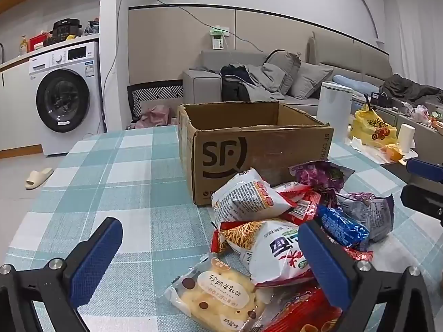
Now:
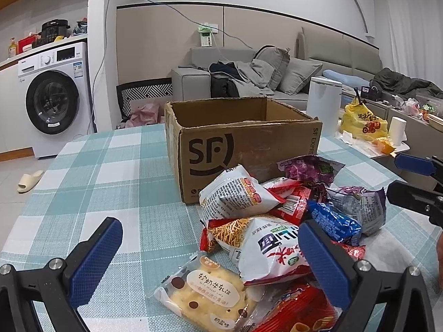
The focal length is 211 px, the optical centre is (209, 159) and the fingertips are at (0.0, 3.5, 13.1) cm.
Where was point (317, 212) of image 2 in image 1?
[327, 217]
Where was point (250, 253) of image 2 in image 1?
[261, 256]
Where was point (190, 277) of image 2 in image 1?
[201, 278]
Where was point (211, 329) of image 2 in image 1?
[220, 330]
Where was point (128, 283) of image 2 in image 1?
[137, 282]
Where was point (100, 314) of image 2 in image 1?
[108, 312]
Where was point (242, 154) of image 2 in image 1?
[255, 158]
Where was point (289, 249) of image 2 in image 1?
[300, 253]
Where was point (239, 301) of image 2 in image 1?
[249, 302]
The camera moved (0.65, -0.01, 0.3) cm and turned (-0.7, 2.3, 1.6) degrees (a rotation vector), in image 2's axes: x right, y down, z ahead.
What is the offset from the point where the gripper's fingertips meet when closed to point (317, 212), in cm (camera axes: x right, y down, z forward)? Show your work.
In image 1: (327, 217)
Lens distortion: too large to triangulate
Depth ≈ 24.0 cm
Right of the camera ≈ 14.0 cm
Down from the camera ≈ 6.9 cm
From the fingertips = (right, down, depth) - fingertips = (14.0, 6.9, 24.0) - (0.0, 3.5, 13.1) = (14.0, 3.4, 10.9) cm
If I closed now, would that point be between the fingertips? no
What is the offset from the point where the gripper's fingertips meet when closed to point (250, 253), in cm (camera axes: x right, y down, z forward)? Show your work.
In image 1: (261, 256)
Lens distortion: too large to triangulate
Depth ≈ 18.0 cm
Right of the camera ≈ 3.8 cm
Down from the camera ≈ 8.9 cm
From the fingertips = (right, down, depth) - fingertips = (3.8, 8.9, 18.0) - (0.0, 3.5, 13.1) = (3.8, 5.4, 4.9) cm
If I closed now, would that point be between the fingertips? no
